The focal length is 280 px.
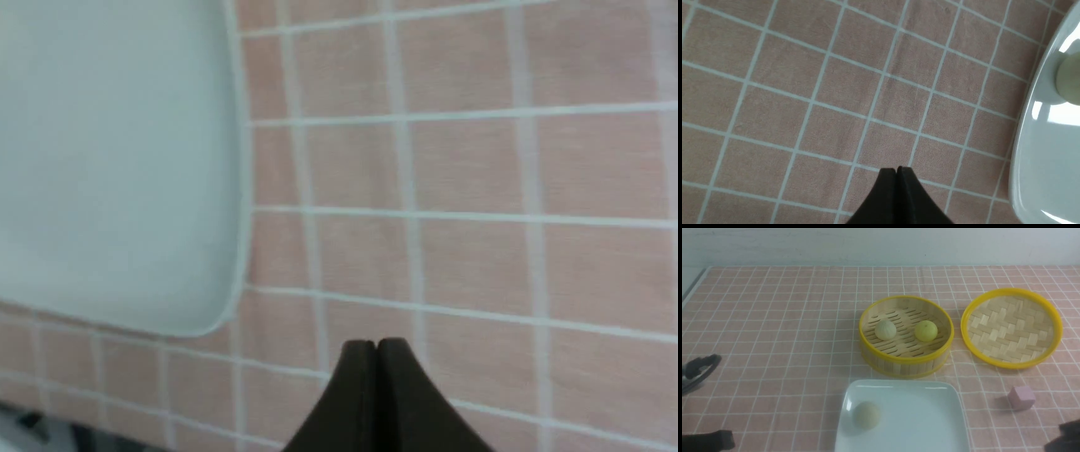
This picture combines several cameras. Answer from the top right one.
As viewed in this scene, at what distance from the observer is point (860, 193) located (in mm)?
234

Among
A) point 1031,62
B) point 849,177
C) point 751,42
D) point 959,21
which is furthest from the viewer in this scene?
point 1031,62

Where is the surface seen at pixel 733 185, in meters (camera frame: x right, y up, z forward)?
(-0.109, -0.051, 0.206)

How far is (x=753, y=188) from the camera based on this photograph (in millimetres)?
210

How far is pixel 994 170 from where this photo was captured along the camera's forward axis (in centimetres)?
27.1

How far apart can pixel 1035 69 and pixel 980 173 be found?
11.8cm

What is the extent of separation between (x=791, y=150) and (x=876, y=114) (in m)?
0.07

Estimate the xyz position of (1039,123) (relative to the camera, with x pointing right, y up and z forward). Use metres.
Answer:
(0.154, -0.008, 0.276)

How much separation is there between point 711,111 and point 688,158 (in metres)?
0.04

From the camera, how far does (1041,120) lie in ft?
0.91

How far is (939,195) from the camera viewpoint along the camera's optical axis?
256mm

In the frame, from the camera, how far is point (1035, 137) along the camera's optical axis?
27.6cm

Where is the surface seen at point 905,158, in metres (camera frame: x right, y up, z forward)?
(0.020, -0.037, 0.244)

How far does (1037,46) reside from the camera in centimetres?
27.8

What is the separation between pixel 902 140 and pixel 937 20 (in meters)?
0.11

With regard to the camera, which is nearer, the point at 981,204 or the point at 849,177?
the point at 849,177

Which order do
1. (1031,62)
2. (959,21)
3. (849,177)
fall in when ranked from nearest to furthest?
(849,177) → (959,21) → (1031,62)

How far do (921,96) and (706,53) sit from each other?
16.7cm

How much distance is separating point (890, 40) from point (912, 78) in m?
0.04

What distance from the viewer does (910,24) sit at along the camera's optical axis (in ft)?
0.79

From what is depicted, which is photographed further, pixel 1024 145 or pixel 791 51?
pixel 1024 145

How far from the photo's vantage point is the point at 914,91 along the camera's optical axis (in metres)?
0.24

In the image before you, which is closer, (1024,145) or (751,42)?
(751,42)
